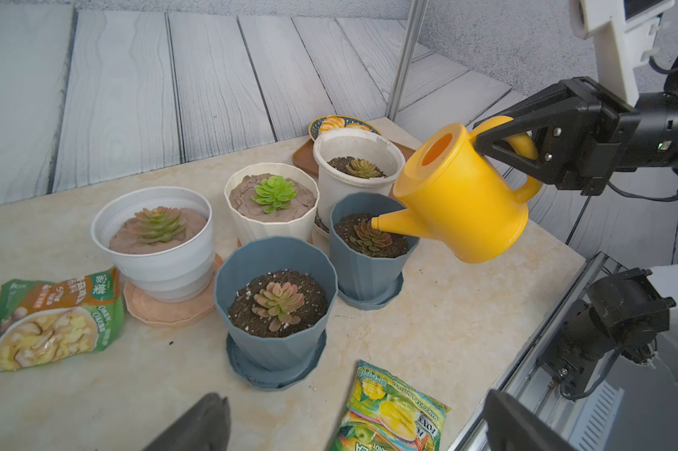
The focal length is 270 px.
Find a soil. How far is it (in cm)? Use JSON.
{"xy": [244, 319], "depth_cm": 33.3}
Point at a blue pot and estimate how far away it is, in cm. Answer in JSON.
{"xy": [269, 254], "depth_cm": 36.4}
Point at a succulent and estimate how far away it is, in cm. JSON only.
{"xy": [280, 298], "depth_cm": 34.0}
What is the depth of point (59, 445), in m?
0.290
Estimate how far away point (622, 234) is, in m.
0.627
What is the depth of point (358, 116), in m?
0.906
